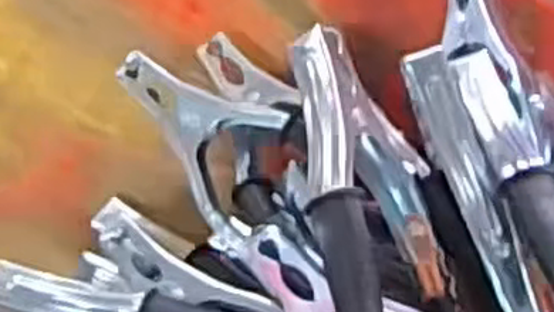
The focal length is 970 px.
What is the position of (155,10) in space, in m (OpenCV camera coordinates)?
(-0.068, -0.082, 0.551)

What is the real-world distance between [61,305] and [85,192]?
118mm

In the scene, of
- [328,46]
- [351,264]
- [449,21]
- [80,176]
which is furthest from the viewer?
[80,176]

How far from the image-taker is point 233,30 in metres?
0.55

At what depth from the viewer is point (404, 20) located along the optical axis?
1.763 feet

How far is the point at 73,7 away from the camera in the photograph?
0.56 meters

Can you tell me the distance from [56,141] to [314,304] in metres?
0.23

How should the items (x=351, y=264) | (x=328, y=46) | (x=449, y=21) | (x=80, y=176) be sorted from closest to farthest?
1. (x=351, y=264)
2. (x=328, y=46)
3. (x=449, y=21)
4. (x=80, y=176)

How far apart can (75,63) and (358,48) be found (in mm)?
160

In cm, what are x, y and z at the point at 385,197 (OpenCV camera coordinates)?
(4.9, 1.9, 43.3)

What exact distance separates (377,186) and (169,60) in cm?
17.2

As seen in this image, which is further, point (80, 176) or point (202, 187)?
point (80, 176)

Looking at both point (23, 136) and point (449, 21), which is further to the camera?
point (23, 136)

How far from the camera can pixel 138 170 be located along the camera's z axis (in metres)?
0.55

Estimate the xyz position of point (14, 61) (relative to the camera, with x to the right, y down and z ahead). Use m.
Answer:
(-0.148, -0.054, 0.567)

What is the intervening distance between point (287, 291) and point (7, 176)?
23.7 cm

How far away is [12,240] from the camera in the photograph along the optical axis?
1.836ft

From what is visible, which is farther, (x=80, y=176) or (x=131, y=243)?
(x=80, y=176)

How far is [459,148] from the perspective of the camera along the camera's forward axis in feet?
1.41

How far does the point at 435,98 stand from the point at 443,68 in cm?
1.4

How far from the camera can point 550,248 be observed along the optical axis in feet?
1.23

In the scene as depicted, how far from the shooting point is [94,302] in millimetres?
443

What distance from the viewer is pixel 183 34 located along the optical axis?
1.803 ft
